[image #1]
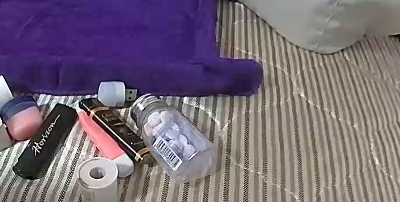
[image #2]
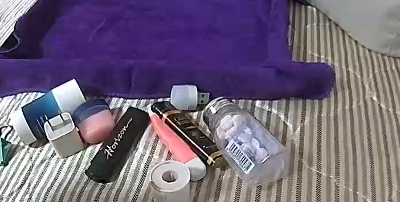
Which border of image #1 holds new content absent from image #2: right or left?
Right
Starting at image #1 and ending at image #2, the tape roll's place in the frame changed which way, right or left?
Right
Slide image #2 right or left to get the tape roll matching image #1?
Left
